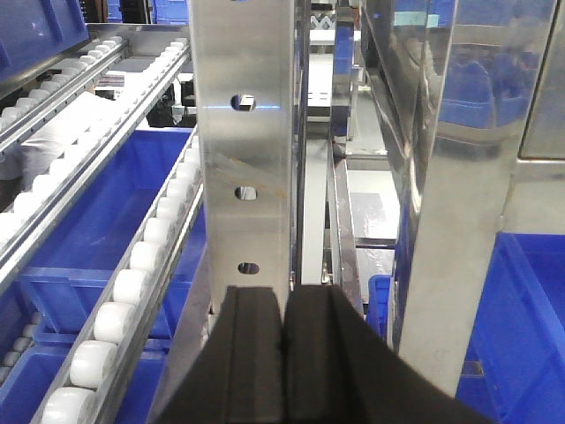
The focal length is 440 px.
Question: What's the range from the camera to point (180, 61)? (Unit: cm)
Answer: 96.4

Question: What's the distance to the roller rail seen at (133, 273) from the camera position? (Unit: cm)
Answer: 34.8

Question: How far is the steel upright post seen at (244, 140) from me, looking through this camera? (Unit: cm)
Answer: 22.8

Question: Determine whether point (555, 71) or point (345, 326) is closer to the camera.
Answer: point (345, 326)

